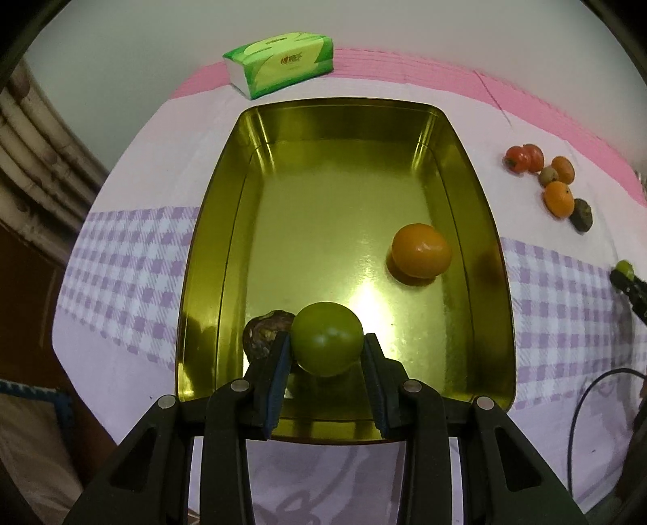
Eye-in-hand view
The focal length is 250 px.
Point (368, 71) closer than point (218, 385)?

no

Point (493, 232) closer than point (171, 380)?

yes

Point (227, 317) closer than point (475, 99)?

yes

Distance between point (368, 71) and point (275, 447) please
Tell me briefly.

The direct distance between point (368, 71) and point (275, 447) works out to 17.6 inches.

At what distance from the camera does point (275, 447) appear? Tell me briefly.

The estimated depth of point (275, 447) from the camera is 5.0 inches.

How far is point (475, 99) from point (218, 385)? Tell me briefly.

Measured in 3D, the distance from point (475, 99) to point (218, 385) is 17.8 inches.

